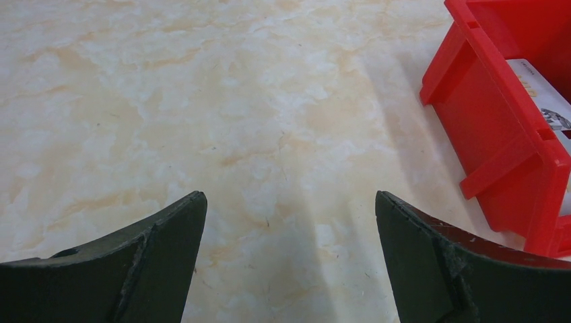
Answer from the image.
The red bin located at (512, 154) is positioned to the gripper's right.
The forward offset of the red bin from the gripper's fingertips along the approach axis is 3 centimetres.
